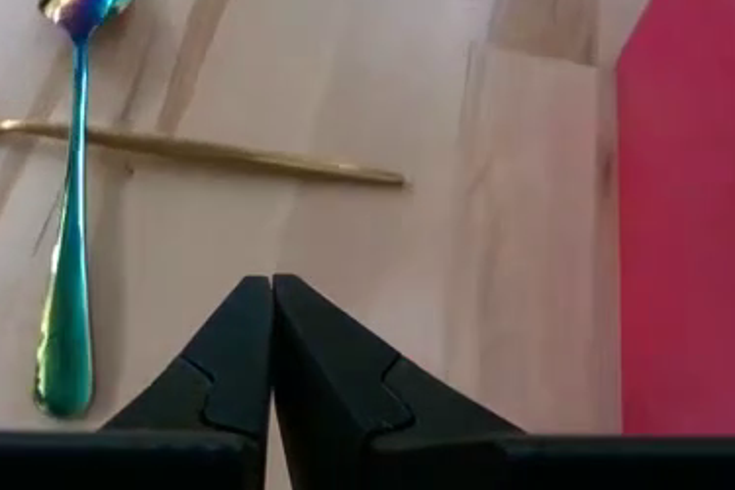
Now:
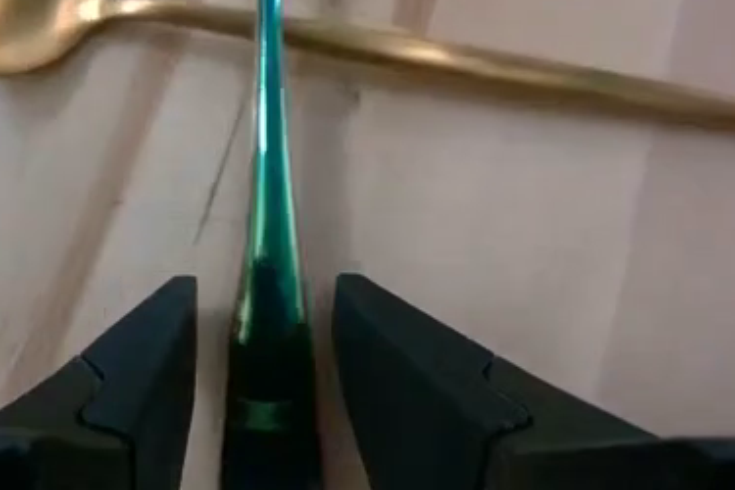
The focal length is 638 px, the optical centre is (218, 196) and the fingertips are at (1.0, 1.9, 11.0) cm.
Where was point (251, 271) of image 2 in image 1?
[55, 277]
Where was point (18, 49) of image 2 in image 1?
out of view
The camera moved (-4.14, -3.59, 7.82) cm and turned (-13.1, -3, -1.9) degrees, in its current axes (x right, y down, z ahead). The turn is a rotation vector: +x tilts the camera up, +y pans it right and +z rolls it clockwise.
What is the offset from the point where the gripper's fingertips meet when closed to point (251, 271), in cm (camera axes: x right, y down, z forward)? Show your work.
Same point in image 1: (55, 277)
Lens distortion: small
Without the rotation = (55, 277) rotated by (13.1, 3, 1.9) degrees = (90, 126)
Disparity in x = 90 - 251 = -161 px
Pixels from centre = 90 - 218 = -128 px
Depth = (focal length · move right - pixels from centre · move ahead) / disparity = (638 · (-4.14) - (-128) · 7.82) / (-161) = (-2641.32 - (-1000.96)) / (-161) = -1640.36 / (-161) = 10.2 cm
Right of the camera = (x - centre x) · depth / focal length = (251 - 218) · 10.2 / 638 = 0.5 cm
Down from the camera = (y - centre y) · depth / focal length = (271 - 196) · 10.2 / 638 = 1.2 cm
Offset = (right, down, depth) - fingertips = (0.5, 1.2, 10.2) - (1.0, 1.9, 11.0) = (-0.5, -0.7, -0.8) cm
Would closing now pinch that exact spot? yes
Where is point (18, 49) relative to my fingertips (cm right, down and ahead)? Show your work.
Same point in image 1: out of view, so can't triangulate
Depth by eye ≈ 11.9 cm
Right of the camera = (x - centre x) · depth / focal length = (18 - 218) · 11.9 / 638 = -3.7 cm
Down from the camera = (y - centre y) · depth / focal length = (49 - 196) · 11.9 / 638 = -2.7 cm
Offset = (right, down, depth) - fingertips = (-3.7, -2.7, 11.9) - (1.0, 1.9, 11.0) = (-4.7, -4.6, 0.9) cm
Would closing now pinch that exact spot? no
